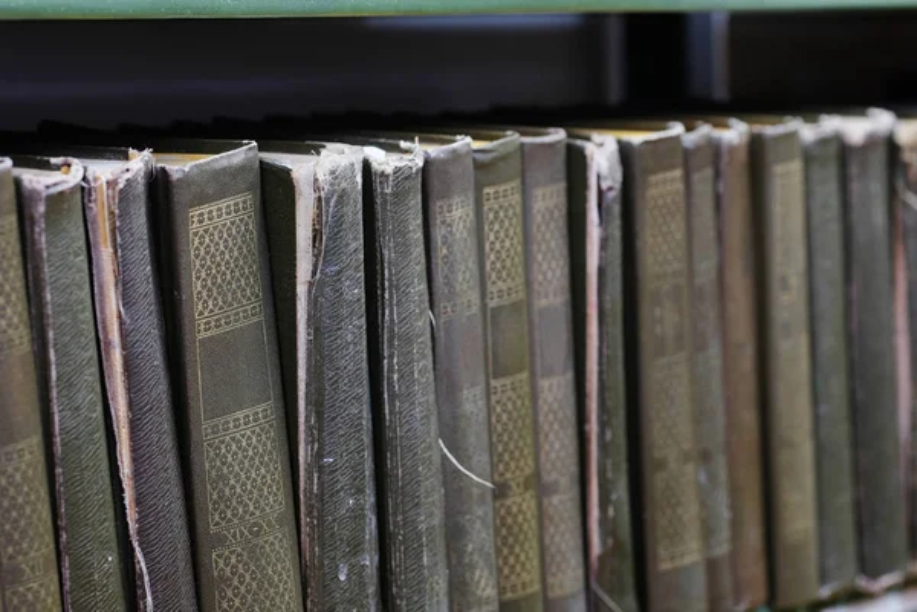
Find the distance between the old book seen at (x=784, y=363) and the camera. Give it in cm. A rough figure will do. The camera is 78 cm from the old book seen at (x=784, y=363).
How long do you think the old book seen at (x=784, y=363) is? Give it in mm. Roughly 205 mm at its longest.
